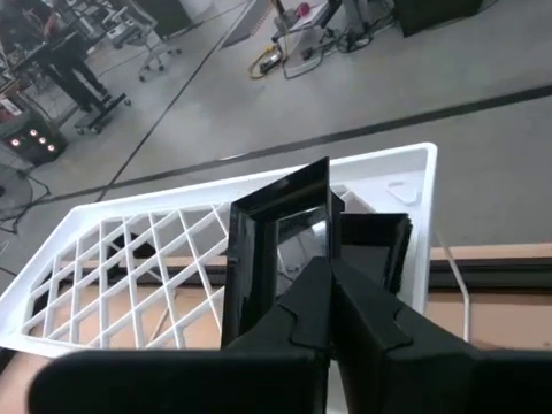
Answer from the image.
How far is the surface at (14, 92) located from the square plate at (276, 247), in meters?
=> I'd say 5.311 meters.
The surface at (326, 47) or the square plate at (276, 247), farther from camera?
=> The surface at (326, 47) is the more distant one.
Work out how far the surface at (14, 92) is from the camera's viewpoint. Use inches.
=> Roughly 171.5 inches from the viewpoint.
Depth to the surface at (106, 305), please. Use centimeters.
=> 26.1 centimeters, roughly.
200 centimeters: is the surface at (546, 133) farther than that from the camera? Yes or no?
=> No.
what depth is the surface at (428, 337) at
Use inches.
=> The surface at (428, 337) sits about 2.4 inches away.
